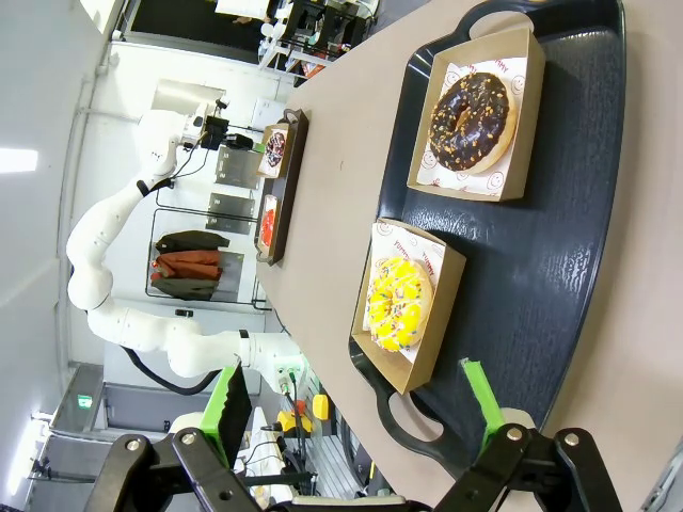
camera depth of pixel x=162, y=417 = 168.2 inches
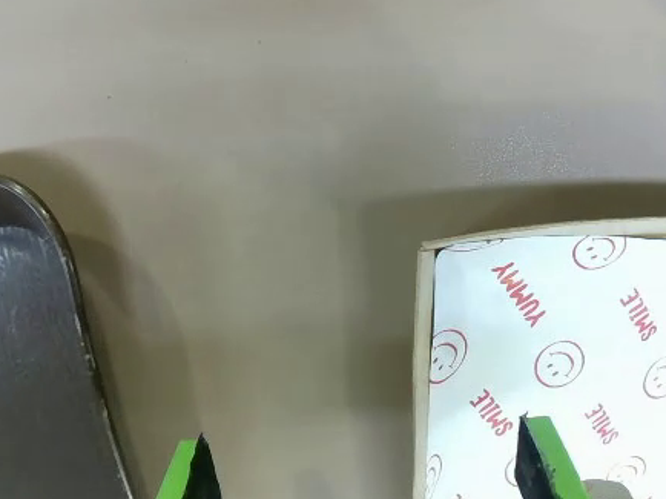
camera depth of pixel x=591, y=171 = 6.2 inches
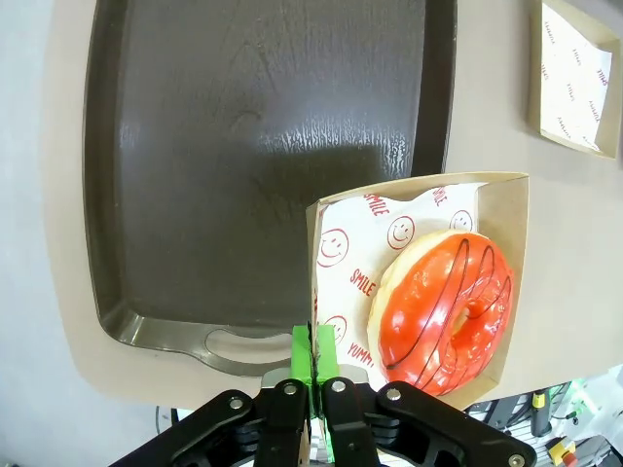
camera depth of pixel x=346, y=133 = 10.6 inches
